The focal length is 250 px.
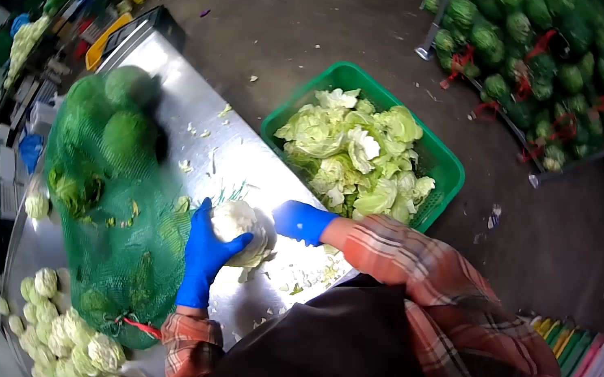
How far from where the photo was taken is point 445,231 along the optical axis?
1152mm

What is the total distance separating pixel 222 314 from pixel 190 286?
19.7 cm

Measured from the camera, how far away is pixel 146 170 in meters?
0.478

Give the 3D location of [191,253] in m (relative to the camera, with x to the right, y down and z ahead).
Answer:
(-0.177, 0.107, 0.367)

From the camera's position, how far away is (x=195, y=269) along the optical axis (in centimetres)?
34.7

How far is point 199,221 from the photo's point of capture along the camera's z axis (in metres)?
0.399

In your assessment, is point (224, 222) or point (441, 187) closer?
point (224, 222)

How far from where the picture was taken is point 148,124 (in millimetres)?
530

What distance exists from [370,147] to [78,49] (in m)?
3.321

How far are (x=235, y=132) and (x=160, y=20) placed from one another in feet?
4.775

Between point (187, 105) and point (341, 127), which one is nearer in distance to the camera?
point (187, 105)

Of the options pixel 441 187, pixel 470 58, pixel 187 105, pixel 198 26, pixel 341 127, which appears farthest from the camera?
pixel 198 26

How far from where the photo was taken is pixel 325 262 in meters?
0.483

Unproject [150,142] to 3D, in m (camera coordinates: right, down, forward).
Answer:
(-0.363, -0.110, 0.515)

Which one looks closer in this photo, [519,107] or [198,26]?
[519,107]

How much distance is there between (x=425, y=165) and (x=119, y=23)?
2.484 metres

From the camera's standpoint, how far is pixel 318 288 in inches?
18.68

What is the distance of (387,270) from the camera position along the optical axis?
0.996ft

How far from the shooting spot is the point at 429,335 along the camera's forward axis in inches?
6.58

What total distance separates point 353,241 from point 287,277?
0.213 meters

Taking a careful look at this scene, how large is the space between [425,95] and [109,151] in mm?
1542

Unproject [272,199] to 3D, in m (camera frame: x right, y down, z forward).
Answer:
(-0.062, 0.023, 0.526)

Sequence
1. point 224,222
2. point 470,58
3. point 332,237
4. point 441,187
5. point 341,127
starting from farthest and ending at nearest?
point 470,58
point 441,187
point 341,127
point 224,222
point 332,237
